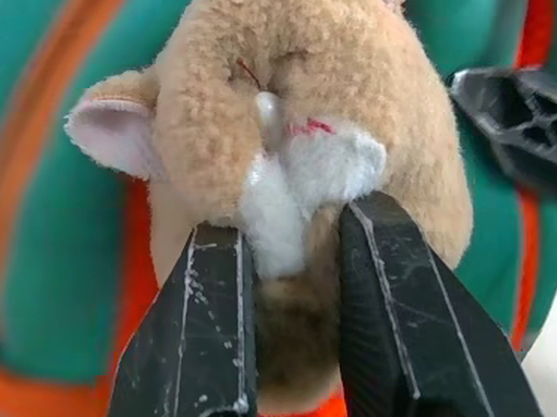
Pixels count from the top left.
point column 548, row 69 distance from viewpoint (cm): 15
point column 417, row 390 distance from viewpoint (cm): 6
point column 402, row 162 → point column 180, row 79 length (cm): 3
